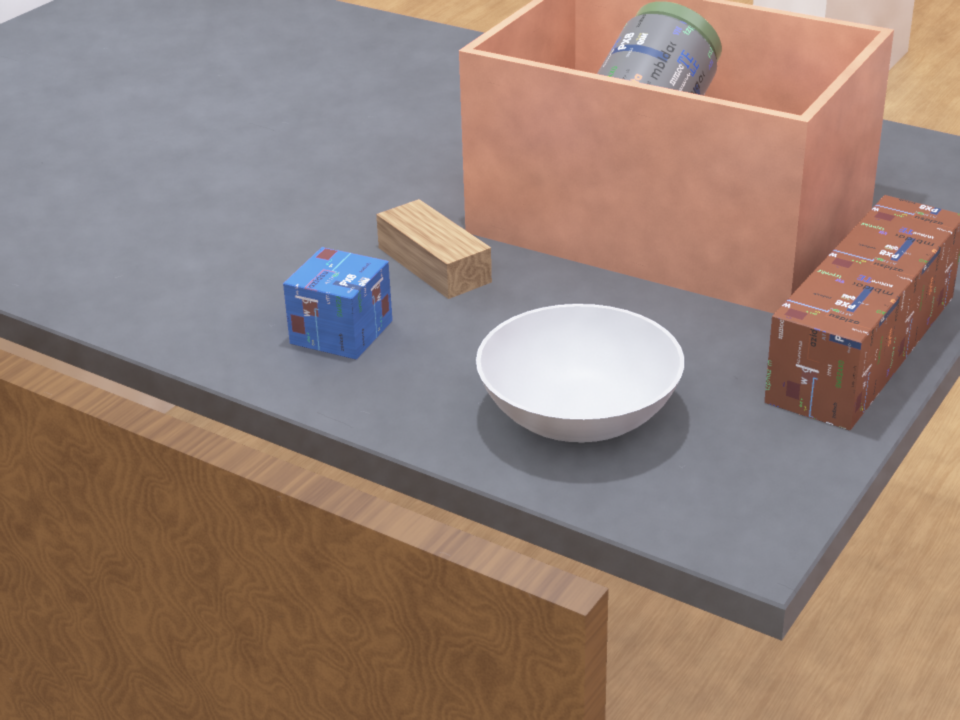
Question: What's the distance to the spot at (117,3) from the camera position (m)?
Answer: 1.87

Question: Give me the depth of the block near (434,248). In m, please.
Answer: 1.30

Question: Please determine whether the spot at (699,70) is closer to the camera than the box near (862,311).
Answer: no

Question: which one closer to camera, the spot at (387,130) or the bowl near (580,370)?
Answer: bowl near (580,370)

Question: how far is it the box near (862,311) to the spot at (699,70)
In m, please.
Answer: 0.29

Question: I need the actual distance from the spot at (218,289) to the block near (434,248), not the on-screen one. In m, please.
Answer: 0.18

